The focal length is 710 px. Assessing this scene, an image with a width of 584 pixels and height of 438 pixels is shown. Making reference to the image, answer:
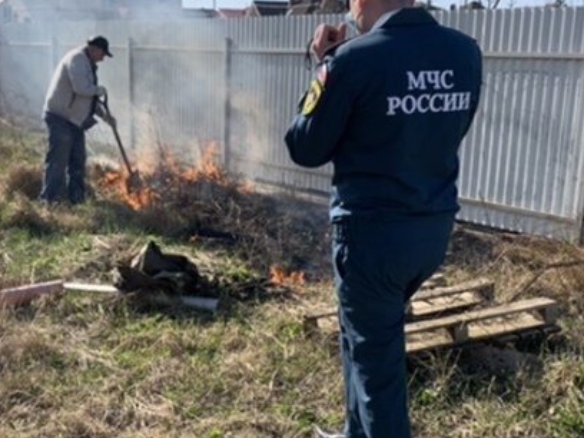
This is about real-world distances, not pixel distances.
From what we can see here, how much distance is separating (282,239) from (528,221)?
2267mm

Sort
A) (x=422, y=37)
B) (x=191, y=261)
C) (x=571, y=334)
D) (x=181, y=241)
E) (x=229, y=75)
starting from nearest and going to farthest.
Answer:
(x=422, y=37) < (x=571, y=334) < (x=191, y=261) < (x=181, y=241) < (x=229, y=75)

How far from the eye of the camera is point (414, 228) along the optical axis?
99.6 inches

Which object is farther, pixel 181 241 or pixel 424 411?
pixel 181 241

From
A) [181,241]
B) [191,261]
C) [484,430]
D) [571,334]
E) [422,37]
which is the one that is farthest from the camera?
[181,241]

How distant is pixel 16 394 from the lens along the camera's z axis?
356 cm

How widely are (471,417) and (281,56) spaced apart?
6.03 metres

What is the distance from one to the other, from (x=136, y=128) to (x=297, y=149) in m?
9.36

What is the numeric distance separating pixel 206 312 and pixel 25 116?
452 inches

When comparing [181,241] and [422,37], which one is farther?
[181,241]

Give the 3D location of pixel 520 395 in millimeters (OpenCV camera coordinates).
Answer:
(1141, 892, 3708)

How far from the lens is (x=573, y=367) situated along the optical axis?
379 cm

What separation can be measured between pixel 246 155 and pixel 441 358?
5949 millimetres

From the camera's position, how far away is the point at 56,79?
7512 millimetres

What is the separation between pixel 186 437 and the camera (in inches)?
129

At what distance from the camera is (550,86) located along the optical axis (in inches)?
254

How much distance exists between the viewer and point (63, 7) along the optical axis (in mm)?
28014

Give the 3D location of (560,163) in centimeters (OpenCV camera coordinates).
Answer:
(232, -48, 649)

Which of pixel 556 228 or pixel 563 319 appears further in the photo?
pixel 556 228

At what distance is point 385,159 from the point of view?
248 centimetres

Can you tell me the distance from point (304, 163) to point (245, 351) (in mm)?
1856

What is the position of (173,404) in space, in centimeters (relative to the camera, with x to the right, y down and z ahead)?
(-61, 95, 359)

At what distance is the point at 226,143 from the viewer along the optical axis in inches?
381
